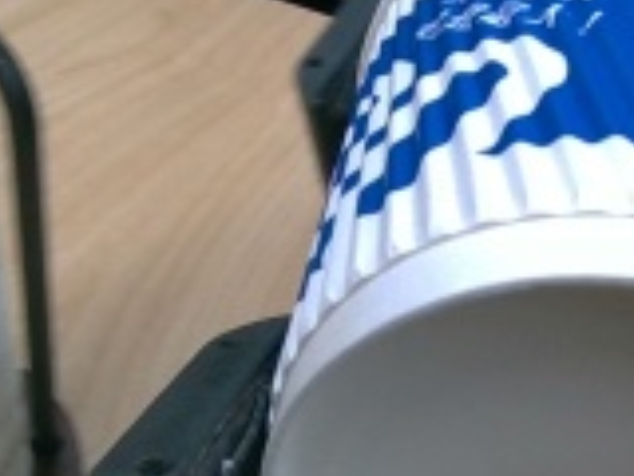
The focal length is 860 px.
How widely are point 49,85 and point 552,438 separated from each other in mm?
409

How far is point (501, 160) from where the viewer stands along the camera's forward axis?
0.225 feet

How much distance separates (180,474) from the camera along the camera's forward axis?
0.069 meters

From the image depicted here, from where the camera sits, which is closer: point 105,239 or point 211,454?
point 211,454

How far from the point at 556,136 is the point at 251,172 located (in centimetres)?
34.1

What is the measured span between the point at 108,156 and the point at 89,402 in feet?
0.472

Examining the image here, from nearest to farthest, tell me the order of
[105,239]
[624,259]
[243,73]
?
[624,259]
[105,239]
[243,73]

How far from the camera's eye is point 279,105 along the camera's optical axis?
0.461 metres

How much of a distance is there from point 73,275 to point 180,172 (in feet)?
0.271

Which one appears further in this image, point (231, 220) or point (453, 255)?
point (231, 220)

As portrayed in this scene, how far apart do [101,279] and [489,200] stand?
0.283 m

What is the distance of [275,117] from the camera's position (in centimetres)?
45.0

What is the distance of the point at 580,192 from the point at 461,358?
0.051 feet

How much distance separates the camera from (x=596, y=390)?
0.208 feet

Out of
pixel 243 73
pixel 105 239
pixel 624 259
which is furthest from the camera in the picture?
pixel 243 73

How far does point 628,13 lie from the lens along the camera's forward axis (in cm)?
8.1

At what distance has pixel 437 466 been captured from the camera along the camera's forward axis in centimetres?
7.0

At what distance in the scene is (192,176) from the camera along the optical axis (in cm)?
39.6

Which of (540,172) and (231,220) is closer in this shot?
(540,172)

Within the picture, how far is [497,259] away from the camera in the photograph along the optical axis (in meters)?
0.061

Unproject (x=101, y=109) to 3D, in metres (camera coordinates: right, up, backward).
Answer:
(-0.096, 0.058, -0.431)

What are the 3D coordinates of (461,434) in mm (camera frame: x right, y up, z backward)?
(12, -16, -68)

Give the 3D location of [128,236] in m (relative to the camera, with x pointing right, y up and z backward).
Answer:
(-0.071, 0.000, -0.357)
